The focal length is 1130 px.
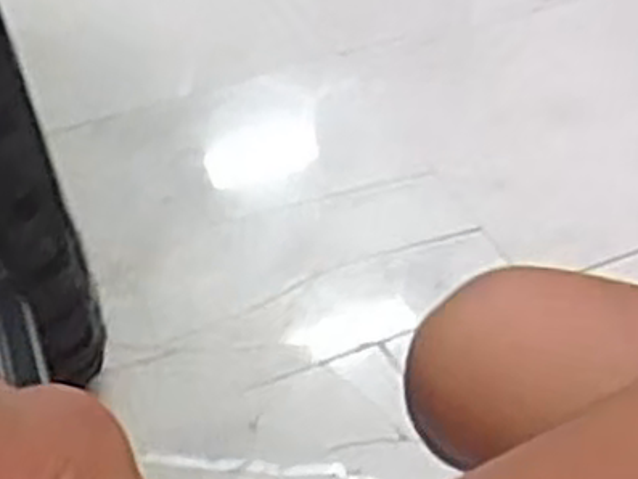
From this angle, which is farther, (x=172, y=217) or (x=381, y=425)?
(x=172, y=217)

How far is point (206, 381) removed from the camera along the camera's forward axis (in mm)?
1208

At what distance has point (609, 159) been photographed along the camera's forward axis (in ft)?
5.03

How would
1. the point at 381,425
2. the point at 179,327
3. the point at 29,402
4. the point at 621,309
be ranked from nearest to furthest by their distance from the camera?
the point at 29,402, the point at 621,309, the point at 381,425, the point at 179,327

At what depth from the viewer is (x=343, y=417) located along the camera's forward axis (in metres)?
1.15

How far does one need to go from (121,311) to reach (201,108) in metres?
0.45

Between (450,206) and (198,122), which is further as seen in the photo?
(198,122)

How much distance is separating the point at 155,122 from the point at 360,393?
0.66m

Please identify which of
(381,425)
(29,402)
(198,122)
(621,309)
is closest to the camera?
(29,402)

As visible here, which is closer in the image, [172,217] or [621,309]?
[621,309]

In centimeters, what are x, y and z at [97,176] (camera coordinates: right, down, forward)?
(-27.7, -7.9, 144.3)

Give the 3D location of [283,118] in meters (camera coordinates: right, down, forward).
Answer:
(-0.051, -0.179, 1.679)

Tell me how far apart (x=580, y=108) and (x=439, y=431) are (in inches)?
41.76

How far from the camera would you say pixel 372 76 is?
65.32 inches

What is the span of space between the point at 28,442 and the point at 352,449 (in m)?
0.95

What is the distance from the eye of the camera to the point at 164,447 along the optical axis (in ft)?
3.70

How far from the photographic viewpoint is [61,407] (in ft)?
0.63

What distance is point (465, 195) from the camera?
145.3cm

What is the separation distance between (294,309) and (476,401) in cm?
69.8

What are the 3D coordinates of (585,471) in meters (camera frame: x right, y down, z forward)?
(0.073, 0.064, 0.305)

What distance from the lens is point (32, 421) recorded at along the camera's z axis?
0.18 meters

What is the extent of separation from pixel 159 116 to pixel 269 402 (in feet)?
2.09

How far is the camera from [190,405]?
1.18 metres
